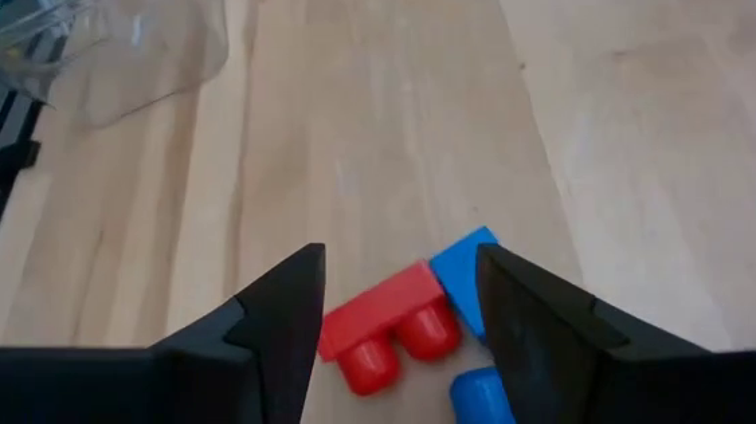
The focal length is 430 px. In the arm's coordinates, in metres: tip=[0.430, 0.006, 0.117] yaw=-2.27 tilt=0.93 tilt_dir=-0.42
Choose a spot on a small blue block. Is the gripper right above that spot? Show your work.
Small blue block: at (454, 263)
Going straight down, the gripper lands at: (464, 332)
Offset right in the image: about 0.001 m
Offset up in the image: about 0.027 m
Image right, in the arm's axes = (cos(yaw), sin(yaw)) = (cos(-2.27), sin(-2.27)) = (-0.644, -0.765)
Image up, in the arm's axes = (-sin(yaw), cos(yaw)) = (0.765, -0.644)
Move = offset right * image right + offset up * image up = 0.001 * (-0.644, -0.765) + 0.027 * (0.765, -0.644) = (0.020, -0.018) m
Target = tip + move = (0.430, 0.006) + (0.020, -0.018) = (0.450, -0.012) m
Length of the move = sqrt(0.020^2 + (-0.018)^2) = 0.027 m
Lined up (within 0.02 m)? 0.027 >= 0.02, so no
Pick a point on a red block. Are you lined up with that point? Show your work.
Red block: at (400, 309)
Going straight down, the gripper lands at: (464, 332)
Offset right in the image: about -0.025 m
Offset up in the image: about 0.009 m
Image right, in the arm's axes = (cos(yaw), sin(yaw)) = (cos(-2.27), sin(-2.27)) = (-0.644, -0.765)
Image up, in the arm's axes = (-sin(yaw), cos(yaw)) = (0.765, -0.644)
Move = offset right * image right + offset up * image up = -0.025 * (-0.644, -0.765) + 0.009 * (0.765, -0.644) = (0.023, 0.013) m
Target = tip + move = (0.430, 0.006) + (0.023, 0.013) = (0.453, 0.019) m
Length of the move = sqrt(0.023^2 + 0.013^2) = 0.026 m
Lined up (within 0.02 m)? 0.026 >= 0.02, so no
